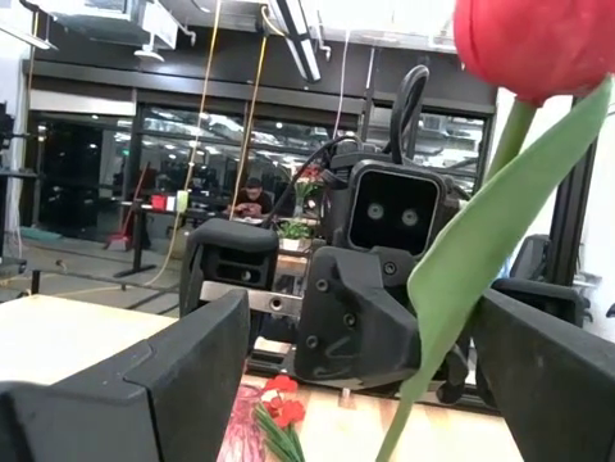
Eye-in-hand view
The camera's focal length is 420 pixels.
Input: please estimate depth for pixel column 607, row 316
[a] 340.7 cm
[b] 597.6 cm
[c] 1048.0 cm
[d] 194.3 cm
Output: a
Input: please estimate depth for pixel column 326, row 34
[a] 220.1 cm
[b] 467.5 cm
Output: b
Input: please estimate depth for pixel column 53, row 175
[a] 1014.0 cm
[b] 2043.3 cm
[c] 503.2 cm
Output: c
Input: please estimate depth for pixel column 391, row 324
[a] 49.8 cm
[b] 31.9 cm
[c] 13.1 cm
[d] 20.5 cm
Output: c
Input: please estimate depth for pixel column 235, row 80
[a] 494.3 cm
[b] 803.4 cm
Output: a
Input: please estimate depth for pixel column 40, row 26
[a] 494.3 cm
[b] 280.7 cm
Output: a
